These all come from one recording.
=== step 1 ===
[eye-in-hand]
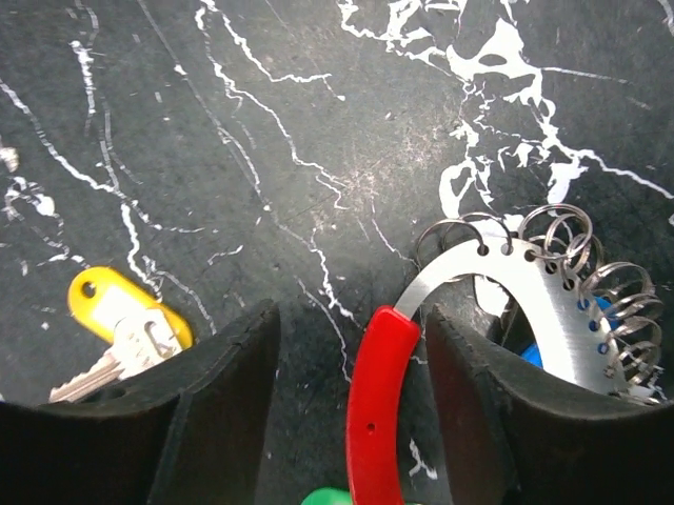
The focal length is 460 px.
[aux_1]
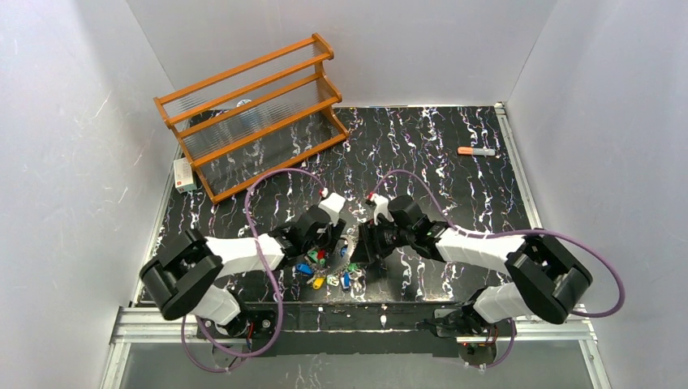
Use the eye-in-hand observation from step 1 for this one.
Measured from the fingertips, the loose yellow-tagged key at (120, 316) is 8.1 cm away.
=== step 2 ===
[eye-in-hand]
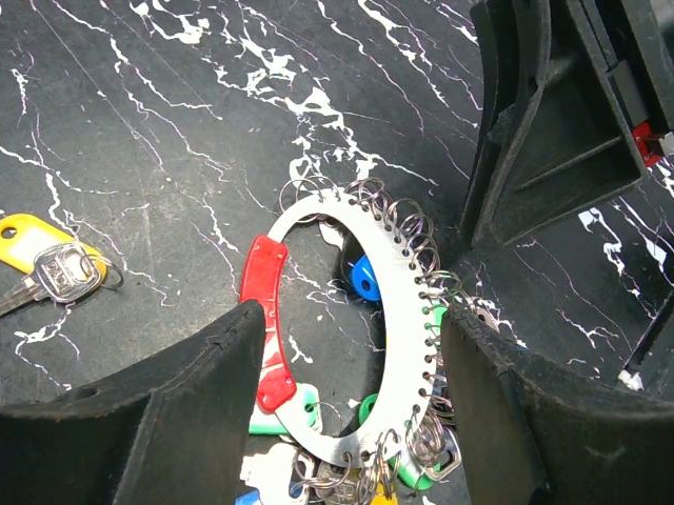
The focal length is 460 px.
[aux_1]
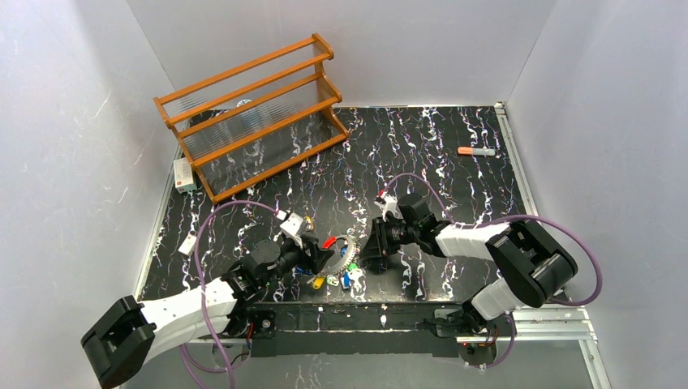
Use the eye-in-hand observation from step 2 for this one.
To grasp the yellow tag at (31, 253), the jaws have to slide left.
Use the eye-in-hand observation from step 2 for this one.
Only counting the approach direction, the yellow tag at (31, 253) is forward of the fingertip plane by 4.0 cm.
